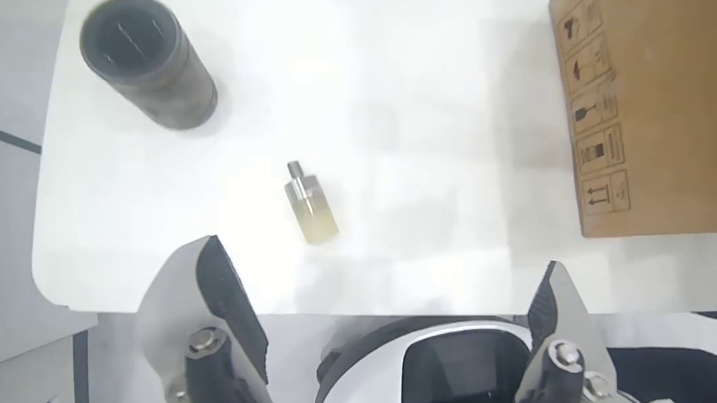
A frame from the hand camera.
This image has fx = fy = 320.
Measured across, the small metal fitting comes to 2.4cm.
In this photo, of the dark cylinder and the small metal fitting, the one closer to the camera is the dark cylinder.
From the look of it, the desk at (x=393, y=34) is 26.2cm from the camera.
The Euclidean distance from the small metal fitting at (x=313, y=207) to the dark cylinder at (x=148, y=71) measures 11.7cm.
